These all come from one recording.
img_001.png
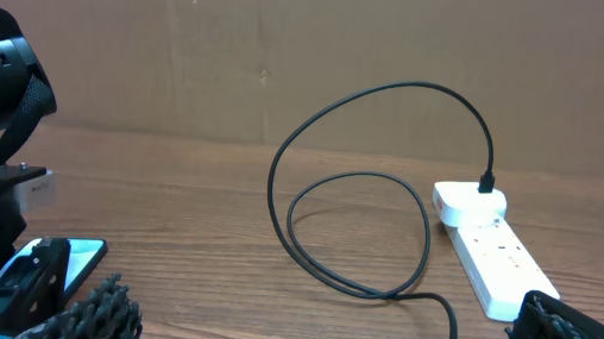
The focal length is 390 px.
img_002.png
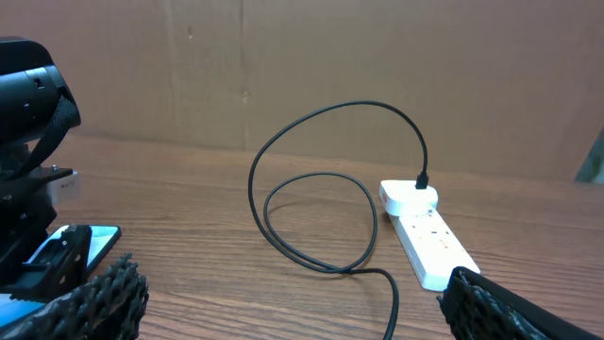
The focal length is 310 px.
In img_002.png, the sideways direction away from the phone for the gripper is right.
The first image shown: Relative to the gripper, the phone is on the left.
